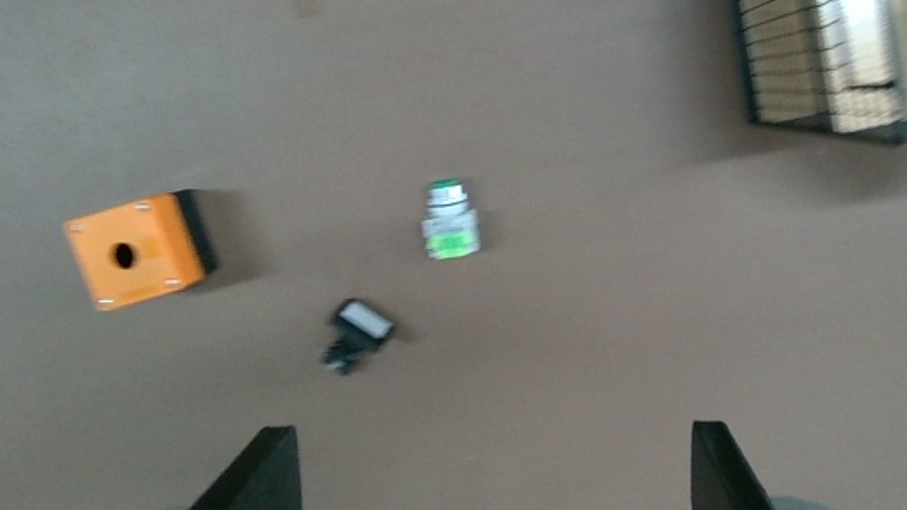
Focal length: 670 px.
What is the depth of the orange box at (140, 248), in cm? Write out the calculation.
Actual size: about 7.6 cm
Edges: (127, 203), (155, 295)
Size in pixels = sqrt((155 - 127)^2 + (295 - 203)^2) = 96 px
Distance from the camera = focal length * actual size / size in pixels = 670 * 7.6 / 96 = 53.0 cm
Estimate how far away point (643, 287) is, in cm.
59.0
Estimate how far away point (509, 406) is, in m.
0.608
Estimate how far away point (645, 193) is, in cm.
57.7
